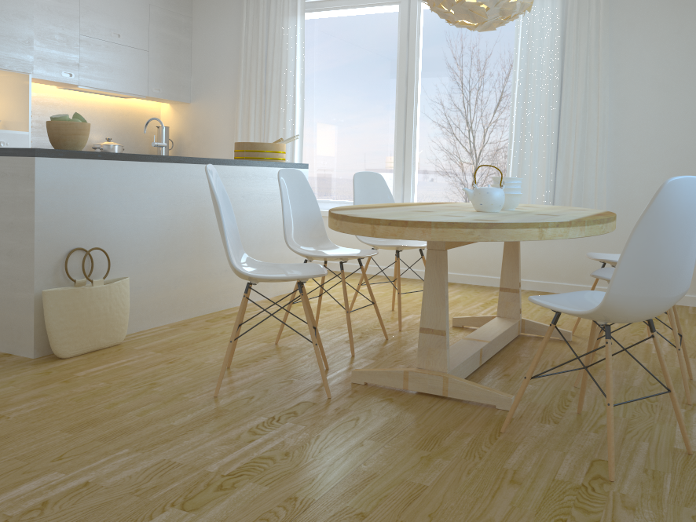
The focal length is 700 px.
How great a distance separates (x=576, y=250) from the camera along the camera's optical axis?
5372 millimetres

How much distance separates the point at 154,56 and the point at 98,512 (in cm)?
540

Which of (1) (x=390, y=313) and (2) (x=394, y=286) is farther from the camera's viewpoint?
(1) (x=390, y=313)

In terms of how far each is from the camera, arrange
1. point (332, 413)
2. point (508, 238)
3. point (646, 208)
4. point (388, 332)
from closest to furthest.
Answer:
point (646, 208), point (508, 238), point (332, 413), point (388, 332)

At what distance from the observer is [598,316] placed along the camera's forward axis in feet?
6.93

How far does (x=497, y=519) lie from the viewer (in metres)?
1.83

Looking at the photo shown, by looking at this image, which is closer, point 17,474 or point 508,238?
point 17,474

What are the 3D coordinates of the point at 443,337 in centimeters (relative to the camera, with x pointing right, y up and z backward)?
(38, -30, -280)

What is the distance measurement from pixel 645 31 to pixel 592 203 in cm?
132

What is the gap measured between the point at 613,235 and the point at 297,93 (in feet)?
9.87

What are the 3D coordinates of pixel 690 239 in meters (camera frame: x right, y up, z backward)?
(1.05, 0.07, -2.12)

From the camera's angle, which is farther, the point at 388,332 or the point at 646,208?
the point at 388,332

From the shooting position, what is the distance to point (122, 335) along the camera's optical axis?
3.49 metres

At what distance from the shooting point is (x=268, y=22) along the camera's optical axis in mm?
6397

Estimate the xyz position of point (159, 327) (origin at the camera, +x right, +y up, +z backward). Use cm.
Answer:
(-104, -37, -388)

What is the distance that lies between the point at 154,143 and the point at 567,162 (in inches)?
122

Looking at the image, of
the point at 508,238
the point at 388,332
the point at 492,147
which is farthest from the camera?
the point at 492,147

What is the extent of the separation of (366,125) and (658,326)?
9.95ft

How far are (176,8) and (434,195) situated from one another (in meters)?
3.13

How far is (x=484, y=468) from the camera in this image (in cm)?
214

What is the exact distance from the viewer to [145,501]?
1.88m

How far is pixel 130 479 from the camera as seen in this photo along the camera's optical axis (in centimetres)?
201

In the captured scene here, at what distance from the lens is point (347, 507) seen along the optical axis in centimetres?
188
